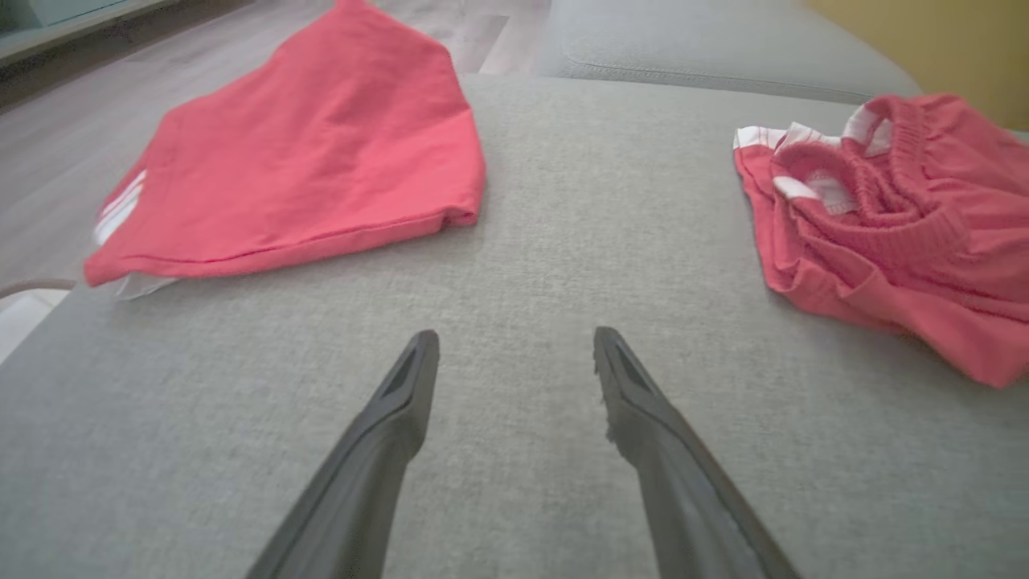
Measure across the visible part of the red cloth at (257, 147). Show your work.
Actual size ≈ 21.2 cm
Endpoints: (123, 179), (464, 98)
Size in pixels = √((464 - 123)² + (179 - 98)²) = 350 px
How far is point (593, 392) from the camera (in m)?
0.149
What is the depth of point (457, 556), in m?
0.121
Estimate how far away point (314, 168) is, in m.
0.198
